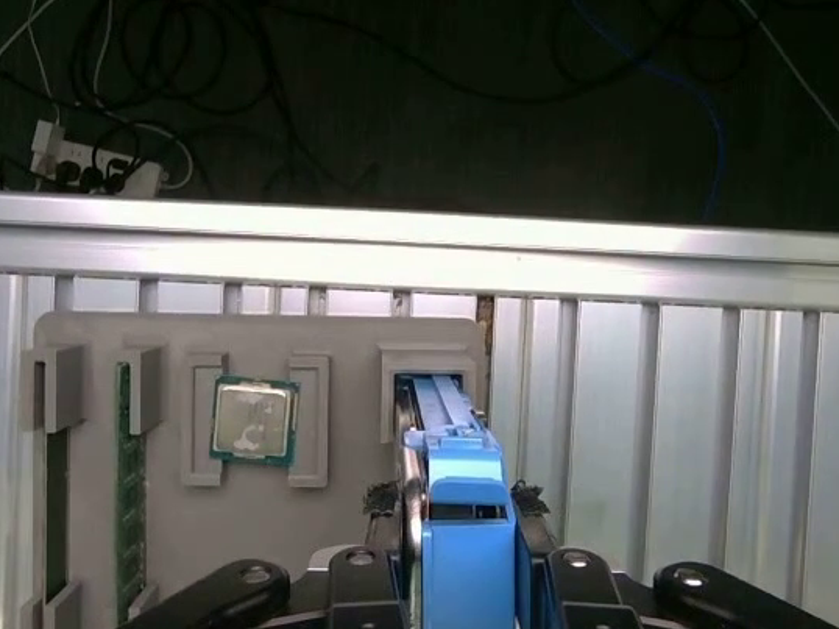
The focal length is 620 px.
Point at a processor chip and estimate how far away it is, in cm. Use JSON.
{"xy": [254, 420], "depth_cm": 26.9}
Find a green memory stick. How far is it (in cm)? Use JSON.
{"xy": [130, 489], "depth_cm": 26.4}
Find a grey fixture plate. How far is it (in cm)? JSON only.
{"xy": [346, 347], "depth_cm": 28.2}
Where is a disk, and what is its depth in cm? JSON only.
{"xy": [465, 526], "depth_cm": 13.2}
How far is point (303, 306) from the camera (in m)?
0.29
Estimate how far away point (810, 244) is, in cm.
29.4
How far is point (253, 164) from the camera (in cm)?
109.7
